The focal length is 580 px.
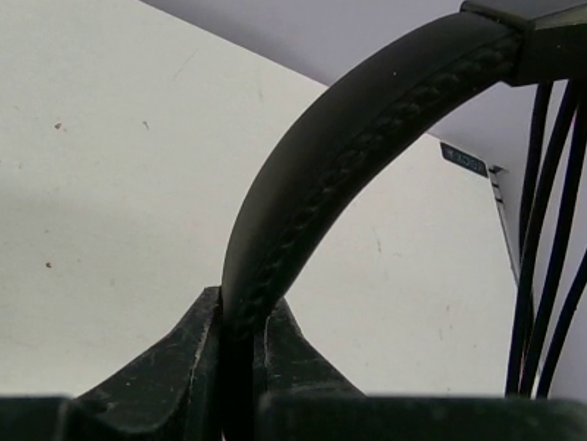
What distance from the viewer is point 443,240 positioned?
809 millimetres

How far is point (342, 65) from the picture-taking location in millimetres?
778

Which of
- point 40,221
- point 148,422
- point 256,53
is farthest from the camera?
point 256,53

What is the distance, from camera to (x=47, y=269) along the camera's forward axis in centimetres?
46.4

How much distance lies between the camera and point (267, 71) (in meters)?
0.737

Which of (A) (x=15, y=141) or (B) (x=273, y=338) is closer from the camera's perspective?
(B) (x=273, y=338)

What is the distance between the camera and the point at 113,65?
595 millimetres

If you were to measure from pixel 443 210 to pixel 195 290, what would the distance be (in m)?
0.437

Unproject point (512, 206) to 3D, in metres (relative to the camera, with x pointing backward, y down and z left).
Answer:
(-0.987, -0.023, -0.369)

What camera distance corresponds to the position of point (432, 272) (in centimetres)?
76.1

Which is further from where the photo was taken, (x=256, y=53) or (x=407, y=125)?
(x=256, y=53)

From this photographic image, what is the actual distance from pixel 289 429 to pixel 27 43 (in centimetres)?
60.2

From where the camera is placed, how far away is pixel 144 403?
0.075 m

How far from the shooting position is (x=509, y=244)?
2.999 feet

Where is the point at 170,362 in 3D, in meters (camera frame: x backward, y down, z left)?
(-0.093, 0.023, 0.020)

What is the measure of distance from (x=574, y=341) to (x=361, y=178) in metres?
0.861

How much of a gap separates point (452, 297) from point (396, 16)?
362 millimetres
